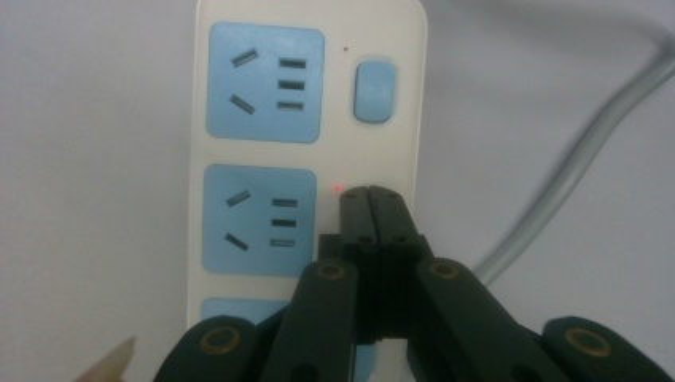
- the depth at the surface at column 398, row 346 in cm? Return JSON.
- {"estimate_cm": 9.1}
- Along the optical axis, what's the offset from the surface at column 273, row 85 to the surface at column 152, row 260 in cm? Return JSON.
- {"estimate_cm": 3.2}
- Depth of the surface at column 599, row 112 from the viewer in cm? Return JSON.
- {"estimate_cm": 13.9}
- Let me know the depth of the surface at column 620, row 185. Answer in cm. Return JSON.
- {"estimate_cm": 14.2}
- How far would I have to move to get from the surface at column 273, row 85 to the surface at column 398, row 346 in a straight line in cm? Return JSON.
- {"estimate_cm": 8.2}
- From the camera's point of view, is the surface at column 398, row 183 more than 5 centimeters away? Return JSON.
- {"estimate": true}
